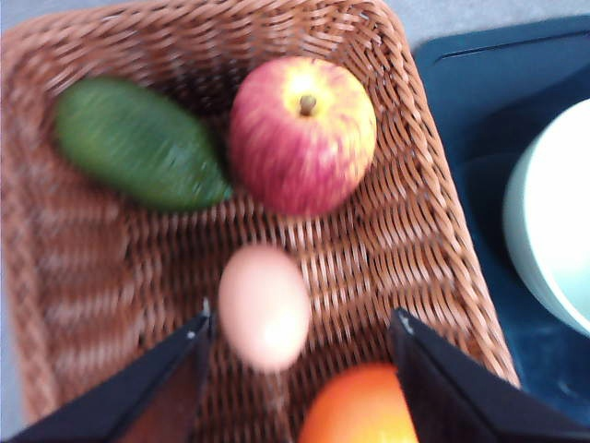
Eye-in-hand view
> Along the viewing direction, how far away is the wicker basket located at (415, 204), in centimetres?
21 cm
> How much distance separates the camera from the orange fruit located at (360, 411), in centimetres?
18 cm
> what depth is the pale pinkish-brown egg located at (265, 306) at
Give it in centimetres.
19 cm
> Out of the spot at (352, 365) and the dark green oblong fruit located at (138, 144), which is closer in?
the dark green oblong fruit located at (138, 144)
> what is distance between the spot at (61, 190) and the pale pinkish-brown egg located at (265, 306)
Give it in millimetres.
109 mm
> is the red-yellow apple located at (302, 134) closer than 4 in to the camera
no
